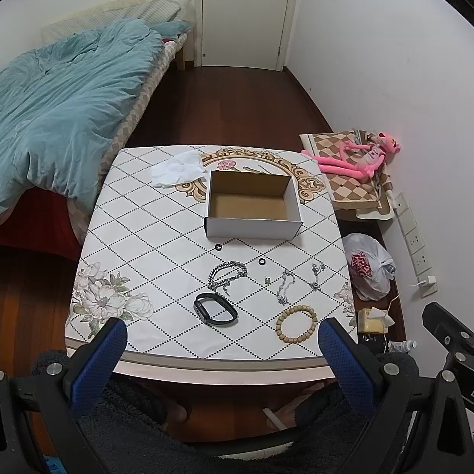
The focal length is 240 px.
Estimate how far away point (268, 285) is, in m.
0.425
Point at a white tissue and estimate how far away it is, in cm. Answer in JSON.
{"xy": [184, 168], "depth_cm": 53.7}
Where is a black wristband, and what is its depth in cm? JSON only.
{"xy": [201, 311], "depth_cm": 38.1}
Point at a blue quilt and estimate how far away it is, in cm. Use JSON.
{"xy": [44, 126], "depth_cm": 39.3}
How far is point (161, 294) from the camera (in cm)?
40.8
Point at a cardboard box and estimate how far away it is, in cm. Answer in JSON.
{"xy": [246, 204], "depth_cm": 50.2}
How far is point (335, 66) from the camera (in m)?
1.027
